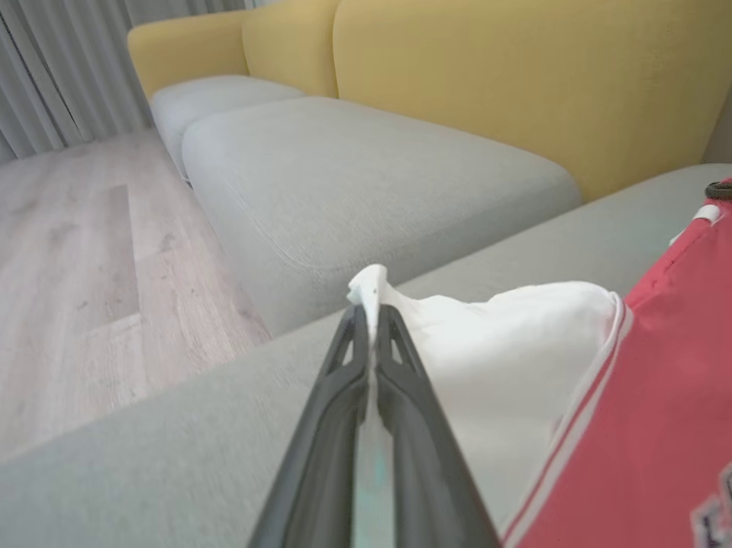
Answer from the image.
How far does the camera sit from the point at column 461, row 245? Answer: 53.9 centimeters
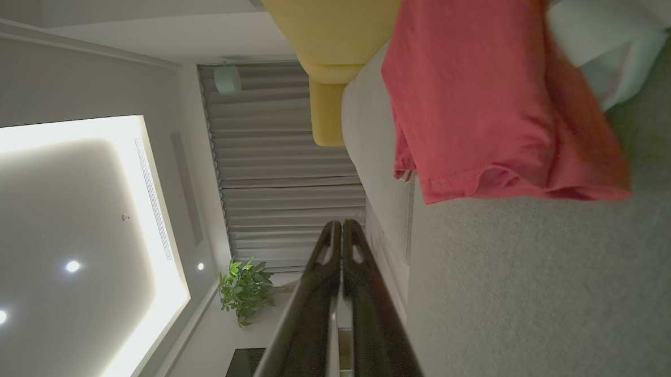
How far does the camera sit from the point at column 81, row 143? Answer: 225.3 centimeters
